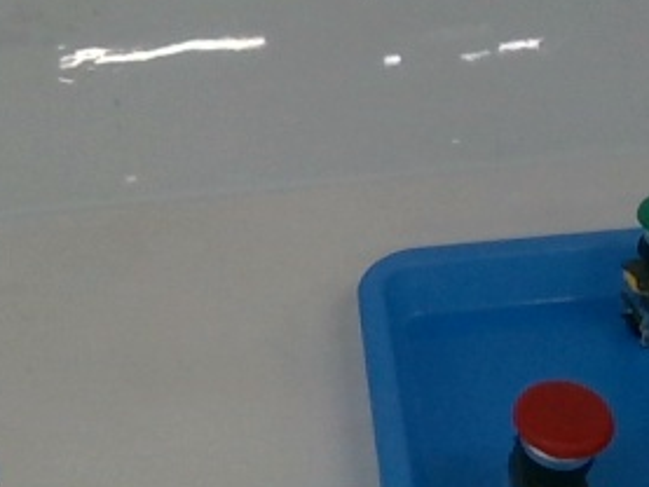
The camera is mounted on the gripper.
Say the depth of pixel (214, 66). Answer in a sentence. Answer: Looking through the camera, pixel (214, 66) is about 64.5 cm away.
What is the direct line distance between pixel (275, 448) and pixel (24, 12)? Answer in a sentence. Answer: The vector from pixel (275, 448) to pixel (24, 12) has a length of 35.7 cm.
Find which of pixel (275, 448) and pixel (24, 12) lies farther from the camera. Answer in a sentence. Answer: Between pixel (24, 12) and pixel (275, 448), the one that lies farther from the camera is pixel (24, 12).
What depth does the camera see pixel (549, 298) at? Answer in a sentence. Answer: Pixel (549, 298) has a depth from the camera of 52.4 cm.
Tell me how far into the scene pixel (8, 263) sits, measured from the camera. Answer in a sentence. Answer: In camera coordinates, pixel (8, 263) has a depth of 61.0 cm.
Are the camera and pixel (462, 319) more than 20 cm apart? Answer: Yes.
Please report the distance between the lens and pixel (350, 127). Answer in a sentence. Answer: Pixel (350, 127) lies at roughly 65.6 cm from the camera.
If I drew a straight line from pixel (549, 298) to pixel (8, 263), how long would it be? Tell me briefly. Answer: Straight-line distance, pixel (549, 298) to pixel (8, 263): 34.2 cm.
